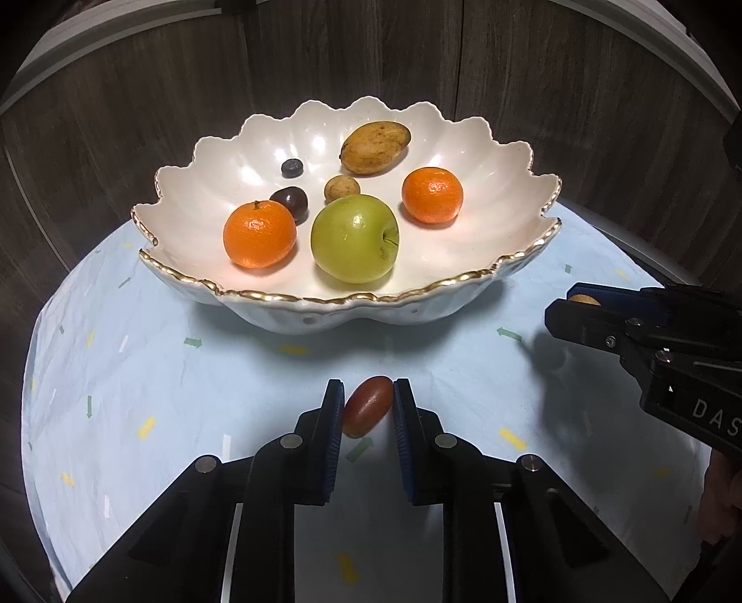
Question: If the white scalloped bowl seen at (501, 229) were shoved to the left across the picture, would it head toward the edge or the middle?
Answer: the middle

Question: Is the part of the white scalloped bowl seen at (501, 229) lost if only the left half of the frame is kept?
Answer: yes

